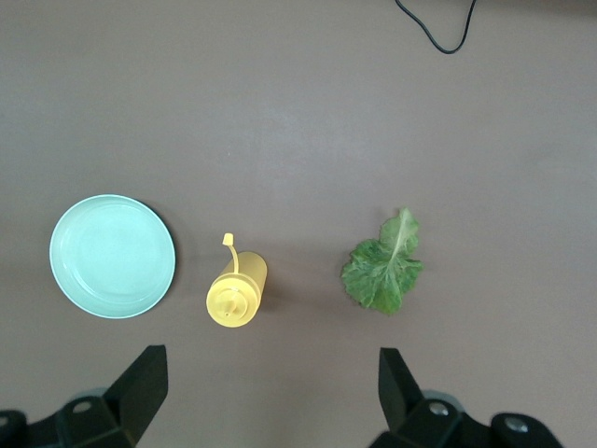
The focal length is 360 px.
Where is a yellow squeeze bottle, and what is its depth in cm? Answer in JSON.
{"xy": [235, 290], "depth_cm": 41.6}
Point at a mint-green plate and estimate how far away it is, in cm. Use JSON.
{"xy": [111, 254], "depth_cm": 58.0}
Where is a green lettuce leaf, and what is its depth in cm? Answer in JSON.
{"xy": [384, 272], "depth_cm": 57.2}
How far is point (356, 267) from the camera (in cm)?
57.5
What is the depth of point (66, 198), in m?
0.58
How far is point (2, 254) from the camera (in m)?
0.59
